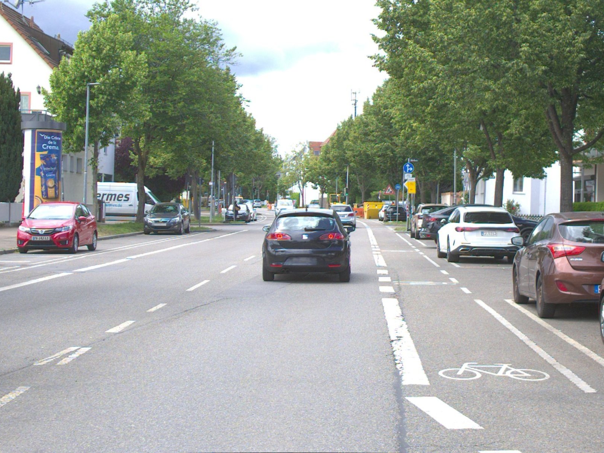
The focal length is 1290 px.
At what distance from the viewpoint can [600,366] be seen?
12.7m

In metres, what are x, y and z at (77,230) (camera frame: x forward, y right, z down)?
(37.46, -6.52, 0.12)

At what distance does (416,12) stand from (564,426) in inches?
1044

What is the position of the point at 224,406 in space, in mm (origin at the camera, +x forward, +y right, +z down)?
(9946, -592, 1378)

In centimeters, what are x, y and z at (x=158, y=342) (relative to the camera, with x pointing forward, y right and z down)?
(1443, -160, 129)

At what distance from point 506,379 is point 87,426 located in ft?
14.0

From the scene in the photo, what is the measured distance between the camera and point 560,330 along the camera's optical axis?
641 inches

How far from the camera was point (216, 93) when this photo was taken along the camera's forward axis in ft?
216

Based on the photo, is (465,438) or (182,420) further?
(182,420)

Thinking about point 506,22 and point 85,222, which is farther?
point 85,222

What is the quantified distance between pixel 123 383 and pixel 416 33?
24.8 metres

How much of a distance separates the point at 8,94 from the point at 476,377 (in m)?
46.0

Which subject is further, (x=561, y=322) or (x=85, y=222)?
(x=85, y=222)

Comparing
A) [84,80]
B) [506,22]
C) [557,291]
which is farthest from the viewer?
[84,80]

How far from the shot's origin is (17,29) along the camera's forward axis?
2478 inches

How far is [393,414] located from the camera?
31.6ft

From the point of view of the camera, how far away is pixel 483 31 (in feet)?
104

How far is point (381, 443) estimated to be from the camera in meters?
8.41

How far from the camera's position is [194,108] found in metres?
63.7

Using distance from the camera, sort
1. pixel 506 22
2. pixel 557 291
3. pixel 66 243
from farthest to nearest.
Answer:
pixel 66 243
pixel 506 22
pixel 557 291

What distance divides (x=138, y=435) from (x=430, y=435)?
1.99 metres

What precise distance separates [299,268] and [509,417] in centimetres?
1494

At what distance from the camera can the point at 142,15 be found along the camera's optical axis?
64.4 meters
